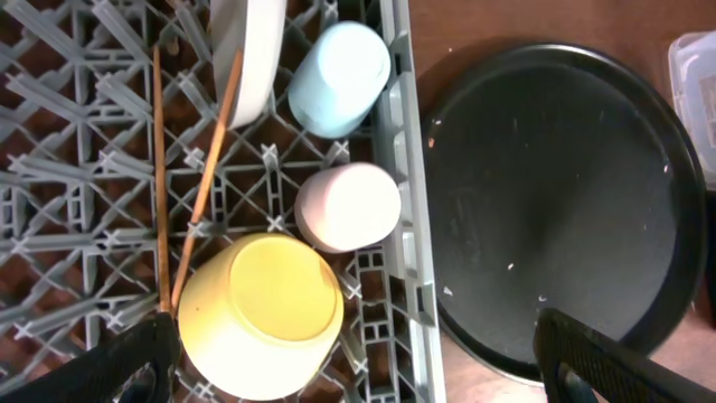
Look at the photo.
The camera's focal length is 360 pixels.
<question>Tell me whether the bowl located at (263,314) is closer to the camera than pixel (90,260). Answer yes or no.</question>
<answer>Yes</answer>
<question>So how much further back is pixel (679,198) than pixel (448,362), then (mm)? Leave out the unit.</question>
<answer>59</answer>
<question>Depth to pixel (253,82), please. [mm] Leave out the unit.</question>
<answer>204</answer>
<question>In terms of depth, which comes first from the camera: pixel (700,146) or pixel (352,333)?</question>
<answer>pixel (352,333)</answer>
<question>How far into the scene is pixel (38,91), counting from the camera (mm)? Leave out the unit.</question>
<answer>253</answer>
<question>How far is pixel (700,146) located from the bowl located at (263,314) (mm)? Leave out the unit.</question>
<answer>515</answer>
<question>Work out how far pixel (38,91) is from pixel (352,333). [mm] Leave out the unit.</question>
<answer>308</answer>
